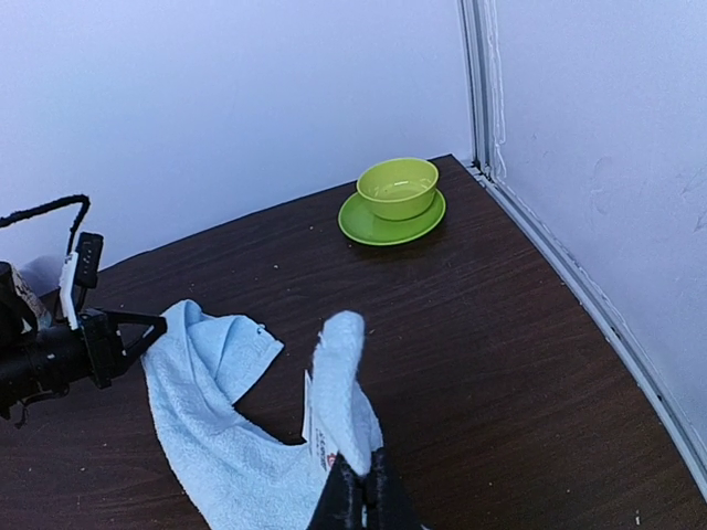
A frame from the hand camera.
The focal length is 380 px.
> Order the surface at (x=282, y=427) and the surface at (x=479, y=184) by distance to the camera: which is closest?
The surface at (x=282, y=427)
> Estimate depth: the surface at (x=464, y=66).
Roughly 0.533 metres
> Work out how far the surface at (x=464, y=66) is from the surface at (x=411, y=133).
Roughly 0.145 metres
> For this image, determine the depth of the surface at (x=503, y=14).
Roughly 0.409 metres
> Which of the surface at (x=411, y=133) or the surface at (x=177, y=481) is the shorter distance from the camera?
The surface at (x=177, y=481)
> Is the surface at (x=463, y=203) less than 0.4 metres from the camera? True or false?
False
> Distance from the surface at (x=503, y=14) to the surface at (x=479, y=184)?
Roughly 0.261 metres
